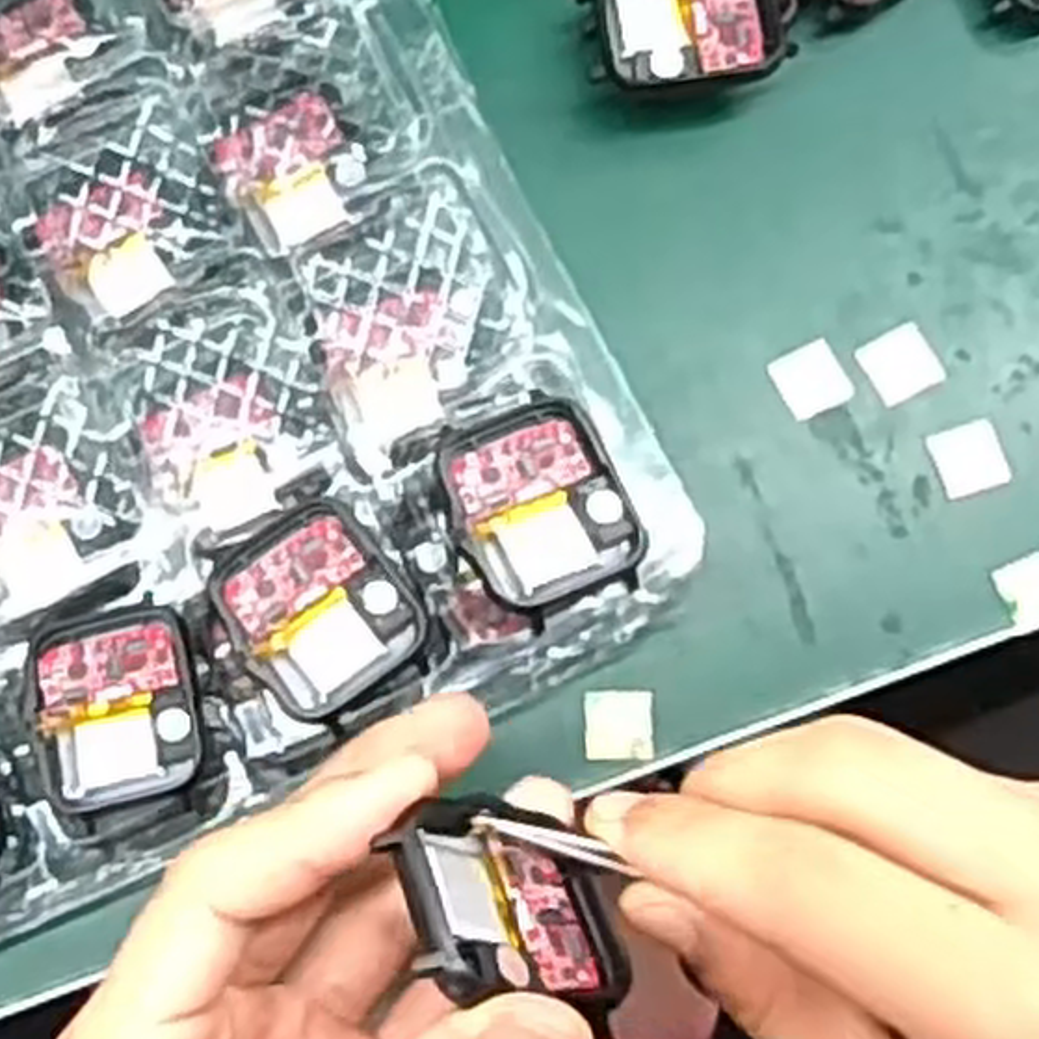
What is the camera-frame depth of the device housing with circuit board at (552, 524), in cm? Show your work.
Edges: (492, 418), (576, 601)
Actual size across the line of sight ~ 4.4 cm
Size in the image = sqrt((576 - 492)**2 + (601 - 418)**2) = 201 px
Focal length ~ 1420 px
Distance from the camera = focal length * actual size / size in the image = 1420 * 4.4 / 201 = 31.1 cm
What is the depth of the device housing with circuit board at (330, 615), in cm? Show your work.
Edges: (260, 535), (373, 696)
Actual size across the line of sight ~ 4.4 cm
Size in the image = sqrt((373 - 260)**2 + (696 - 535)**2) = 197 px
Distance from the camera = focal length * actual size / size in the image = 1420 * 4.4 / 197 = 31.7 cm
